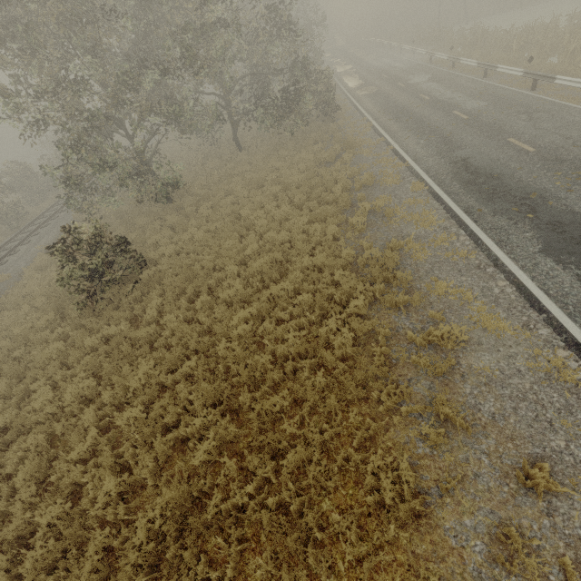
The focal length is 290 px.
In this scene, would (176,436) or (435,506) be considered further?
(176,436)

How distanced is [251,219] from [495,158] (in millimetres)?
9740

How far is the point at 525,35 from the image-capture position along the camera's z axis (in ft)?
67.3

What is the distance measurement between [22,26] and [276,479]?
1701 cm

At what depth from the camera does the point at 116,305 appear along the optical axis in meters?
10.9

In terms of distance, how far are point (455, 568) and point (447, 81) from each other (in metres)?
25.7

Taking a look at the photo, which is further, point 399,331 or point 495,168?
point 495,168

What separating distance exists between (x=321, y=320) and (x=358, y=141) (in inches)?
508

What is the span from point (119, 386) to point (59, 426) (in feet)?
4.93

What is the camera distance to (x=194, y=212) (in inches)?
597

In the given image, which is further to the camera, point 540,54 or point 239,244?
point 540,54

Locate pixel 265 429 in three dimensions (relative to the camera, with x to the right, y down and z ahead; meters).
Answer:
(-0.53, 2.98, 6.22)

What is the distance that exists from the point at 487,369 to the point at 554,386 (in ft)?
3.33

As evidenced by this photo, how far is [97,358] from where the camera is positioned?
29.4ft

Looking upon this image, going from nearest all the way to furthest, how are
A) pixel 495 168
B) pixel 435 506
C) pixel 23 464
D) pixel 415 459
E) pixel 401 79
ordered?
pixel 435 506, pixel 415 459, pixel 23 464, pixel 495 168, pixel 401 79

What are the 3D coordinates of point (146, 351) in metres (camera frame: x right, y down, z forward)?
(-4.13, 1.76, 8.34)

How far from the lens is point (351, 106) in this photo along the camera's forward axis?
22516 mm

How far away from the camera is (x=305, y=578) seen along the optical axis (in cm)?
431

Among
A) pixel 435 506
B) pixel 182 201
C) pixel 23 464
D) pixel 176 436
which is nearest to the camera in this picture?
pixel 435 506

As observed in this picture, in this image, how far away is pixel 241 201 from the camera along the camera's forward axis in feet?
46.3

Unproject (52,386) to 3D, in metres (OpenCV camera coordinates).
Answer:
(-7.26, 2.92, 8.85)

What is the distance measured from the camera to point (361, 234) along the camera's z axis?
1011 centimetres

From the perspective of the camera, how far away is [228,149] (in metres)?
21.5
